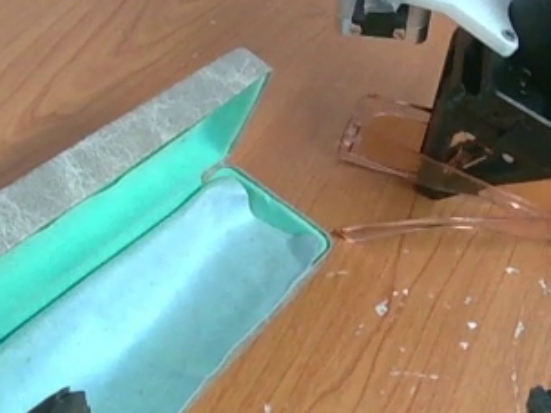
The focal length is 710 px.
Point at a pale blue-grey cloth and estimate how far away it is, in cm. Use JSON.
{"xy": [151, 325], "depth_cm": 27.3}
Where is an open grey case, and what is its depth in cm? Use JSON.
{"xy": [69, 216], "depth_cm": 22.4}
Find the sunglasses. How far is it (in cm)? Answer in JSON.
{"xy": [508, 218], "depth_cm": 37.9}
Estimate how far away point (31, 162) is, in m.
0.323
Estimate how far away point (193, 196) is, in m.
0.307
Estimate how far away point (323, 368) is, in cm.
29.1
